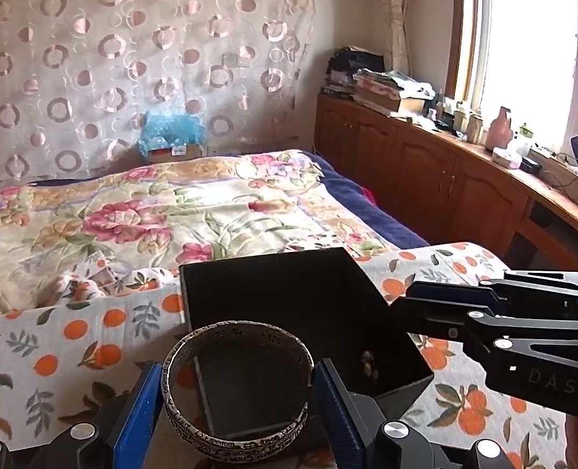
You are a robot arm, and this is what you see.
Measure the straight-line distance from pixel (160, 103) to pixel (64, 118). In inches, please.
The vector from pixel (160, 103) to pixel (64, 118) has a length of 22.4 inches.
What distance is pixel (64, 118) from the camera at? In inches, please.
The range from the camera to pixel (64, 118) is 57.4 inches.
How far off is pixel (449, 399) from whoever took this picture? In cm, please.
Relative to the camera, pixel (449, 399) sits at a depth of 21.0 centimeters.
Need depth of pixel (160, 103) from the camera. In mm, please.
Pixel (160, 103) appears at a camera distance of 1734 millimeters.
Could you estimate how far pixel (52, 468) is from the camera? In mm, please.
Looking through the camera, pixel (52, 468) is about 43 millimeters away.
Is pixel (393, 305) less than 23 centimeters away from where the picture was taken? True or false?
true
